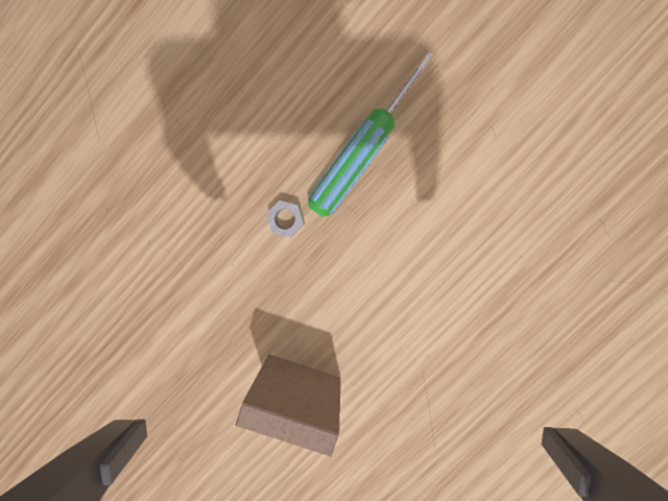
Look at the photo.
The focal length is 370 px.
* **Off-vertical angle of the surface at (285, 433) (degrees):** 90
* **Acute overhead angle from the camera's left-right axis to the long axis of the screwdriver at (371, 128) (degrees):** 53
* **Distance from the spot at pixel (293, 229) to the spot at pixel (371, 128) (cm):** 7.0
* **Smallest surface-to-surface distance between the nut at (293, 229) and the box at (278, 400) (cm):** 7.6
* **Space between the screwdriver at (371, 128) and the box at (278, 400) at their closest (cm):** 9.2
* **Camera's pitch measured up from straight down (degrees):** 6
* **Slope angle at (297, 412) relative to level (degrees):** 90
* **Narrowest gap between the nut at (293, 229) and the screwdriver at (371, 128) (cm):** 0.5
